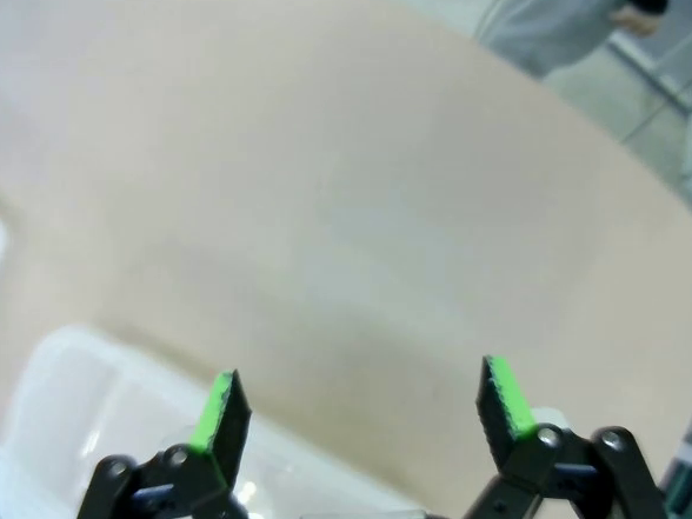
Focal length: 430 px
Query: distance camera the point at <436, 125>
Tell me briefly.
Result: About 13.7 in from the camera.
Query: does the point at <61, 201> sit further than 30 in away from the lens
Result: No.
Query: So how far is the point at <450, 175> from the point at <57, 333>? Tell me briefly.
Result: 14.4 in
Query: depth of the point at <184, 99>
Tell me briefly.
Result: Approximately 13.3 in.
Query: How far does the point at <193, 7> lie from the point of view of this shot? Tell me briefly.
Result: It's 13.7 in away.
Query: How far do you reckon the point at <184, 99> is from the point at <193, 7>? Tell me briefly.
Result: Straight line: 4.2 in.
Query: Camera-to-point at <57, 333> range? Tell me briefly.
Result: Estimated at 12.2 in.
